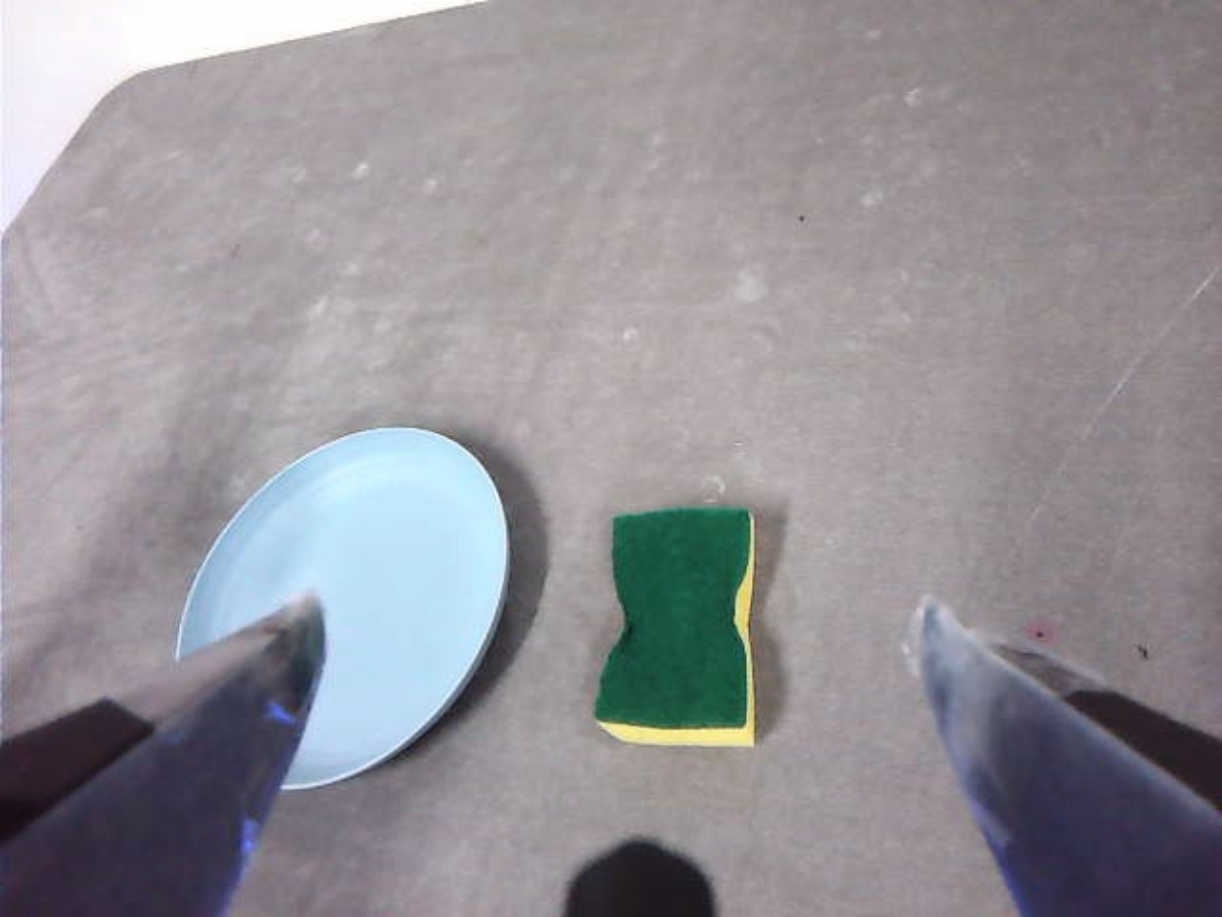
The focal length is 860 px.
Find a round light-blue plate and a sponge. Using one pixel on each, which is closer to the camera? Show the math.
Round light-blue plate: pixel (384, 524), depth: about 49.3 cm
Sponge: pixel (676, 686), depth: about 35.9 cm
Depths: 35.9 < 49.3
Closer: sponge
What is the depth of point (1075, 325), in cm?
41.5
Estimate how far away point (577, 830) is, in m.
0.378
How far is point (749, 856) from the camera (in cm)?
35.0
